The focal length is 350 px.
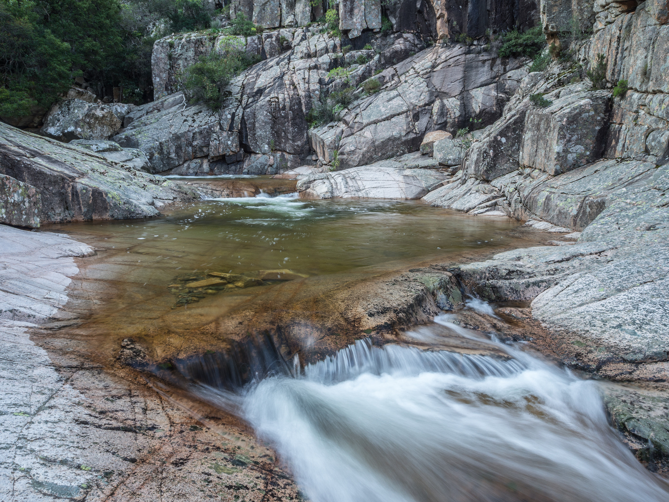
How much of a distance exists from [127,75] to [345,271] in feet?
106

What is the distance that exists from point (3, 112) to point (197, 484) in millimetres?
20002

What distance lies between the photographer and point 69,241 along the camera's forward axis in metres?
5.70

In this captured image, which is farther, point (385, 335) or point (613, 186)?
point (613, 186)

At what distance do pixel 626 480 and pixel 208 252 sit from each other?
227 inches

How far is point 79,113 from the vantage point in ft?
63.3

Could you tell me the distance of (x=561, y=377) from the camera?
3146 mm

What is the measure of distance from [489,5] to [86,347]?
75.6ft

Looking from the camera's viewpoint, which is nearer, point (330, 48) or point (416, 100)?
point (416, 100)

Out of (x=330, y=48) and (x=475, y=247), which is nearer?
(x=475, y=247)

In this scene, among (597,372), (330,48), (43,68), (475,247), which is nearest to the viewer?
(597,372)

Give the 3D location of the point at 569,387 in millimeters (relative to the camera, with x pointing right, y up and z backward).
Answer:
(2026, -1174, -3043)

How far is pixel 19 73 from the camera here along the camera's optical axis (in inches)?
664

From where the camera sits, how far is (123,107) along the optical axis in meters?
23.1

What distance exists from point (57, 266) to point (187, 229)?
3.62 metres

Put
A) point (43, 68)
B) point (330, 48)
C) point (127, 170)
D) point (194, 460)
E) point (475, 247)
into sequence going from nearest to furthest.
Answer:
point (194, 460)
point (475, 247)
point (127, 170)
point (43, 68)
point (330, 48)

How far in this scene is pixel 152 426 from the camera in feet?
6.88

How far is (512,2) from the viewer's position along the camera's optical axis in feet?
59.9

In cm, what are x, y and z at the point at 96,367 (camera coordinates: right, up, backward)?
(-172, -84, -255)

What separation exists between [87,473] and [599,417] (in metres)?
3.40

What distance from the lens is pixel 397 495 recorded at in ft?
7.53

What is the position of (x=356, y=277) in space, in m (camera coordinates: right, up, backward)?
(0.29, -0.35, -4.69)

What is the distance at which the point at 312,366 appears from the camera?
10.7ft
